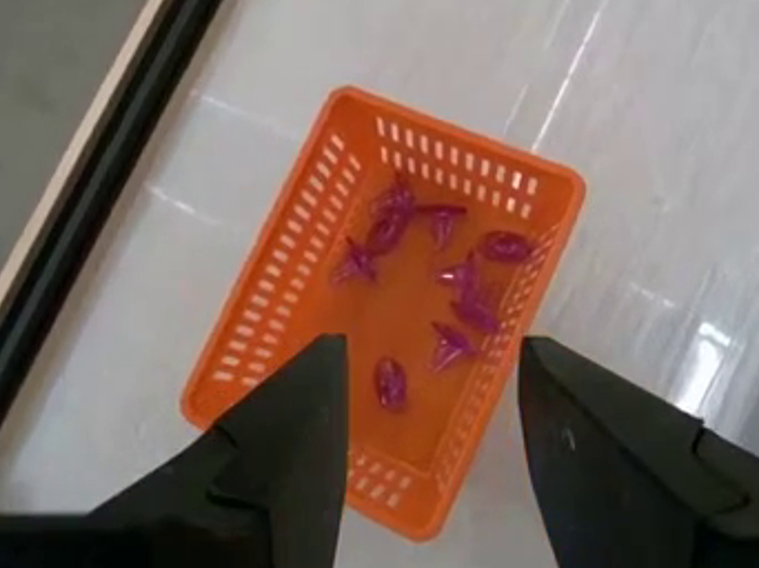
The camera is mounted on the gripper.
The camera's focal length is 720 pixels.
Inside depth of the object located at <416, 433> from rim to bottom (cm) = 5.5
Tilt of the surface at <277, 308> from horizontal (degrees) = 78
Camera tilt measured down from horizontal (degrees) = 77
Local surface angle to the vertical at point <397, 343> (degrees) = 88
